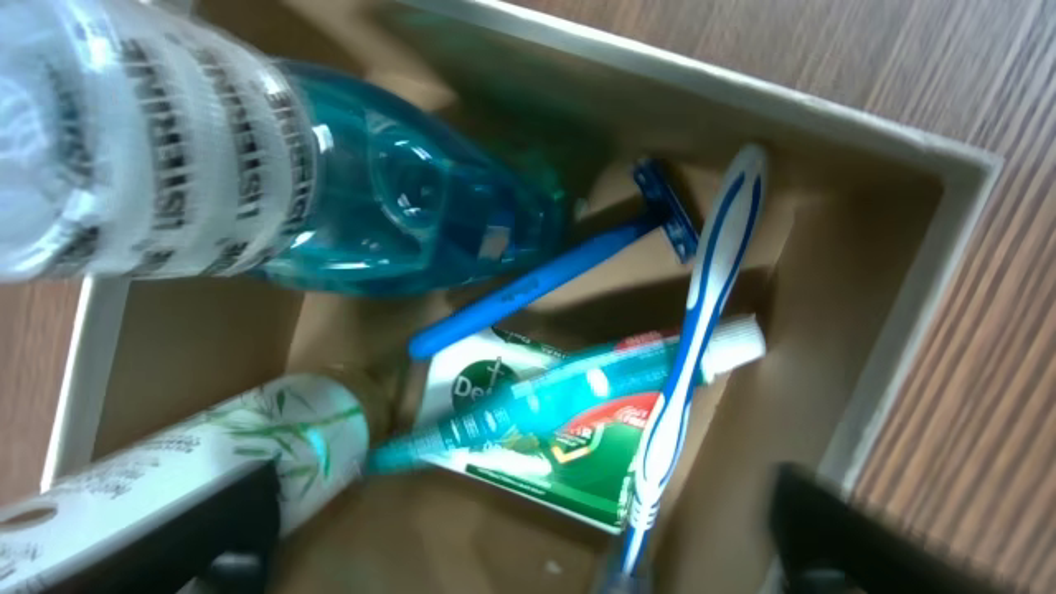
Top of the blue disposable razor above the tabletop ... 1 inch
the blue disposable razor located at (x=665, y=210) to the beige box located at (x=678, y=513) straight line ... 5 inches
